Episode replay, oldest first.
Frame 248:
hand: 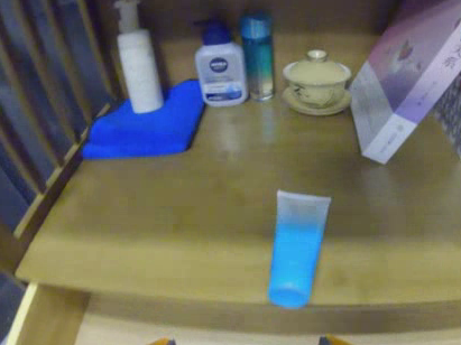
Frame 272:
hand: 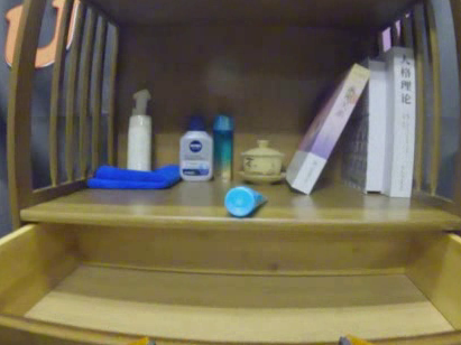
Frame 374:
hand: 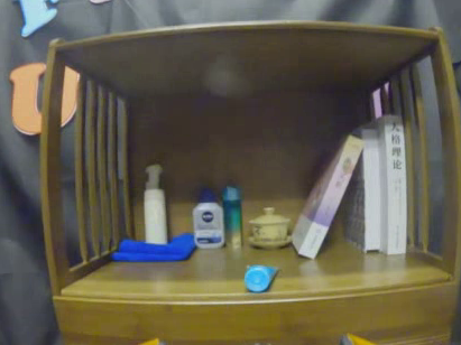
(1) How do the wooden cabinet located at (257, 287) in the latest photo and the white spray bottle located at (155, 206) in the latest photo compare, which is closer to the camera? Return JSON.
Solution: {"result": "wooden cabinet"}
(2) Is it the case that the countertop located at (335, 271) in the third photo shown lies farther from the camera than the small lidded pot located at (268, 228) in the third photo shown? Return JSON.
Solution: {"result": false}
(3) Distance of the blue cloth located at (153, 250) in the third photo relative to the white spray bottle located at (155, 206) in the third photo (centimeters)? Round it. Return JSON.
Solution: {"result_cm": 13}
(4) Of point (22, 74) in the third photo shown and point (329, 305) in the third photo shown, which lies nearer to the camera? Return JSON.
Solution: {"result": "point (329, 305) in the third photo shown"}
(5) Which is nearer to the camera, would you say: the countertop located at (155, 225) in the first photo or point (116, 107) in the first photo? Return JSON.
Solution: {"result": "countertop located at (155, 225) in the first photo"}
